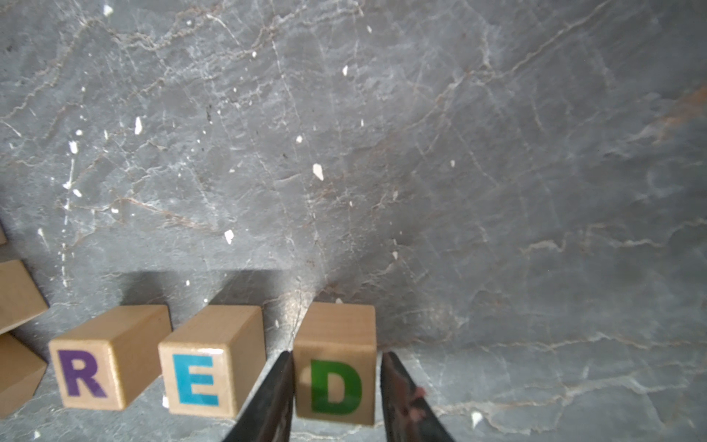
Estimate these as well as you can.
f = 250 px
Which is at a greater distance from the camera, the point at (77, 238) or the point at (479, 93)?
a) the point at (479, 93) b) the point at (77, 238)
b) the point at (77, 238)
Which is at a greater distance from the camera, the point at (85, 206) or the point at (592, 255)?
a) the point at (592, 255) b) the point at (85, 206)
b) the point at (85, 206)
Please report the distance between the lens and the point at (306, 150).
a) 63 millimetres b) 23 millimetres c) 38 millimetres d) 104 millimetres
d) 104 millimetres
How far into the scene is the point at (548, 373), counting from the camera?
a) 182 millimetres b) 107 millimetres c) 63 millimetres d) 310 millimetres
b) 107 millimetres
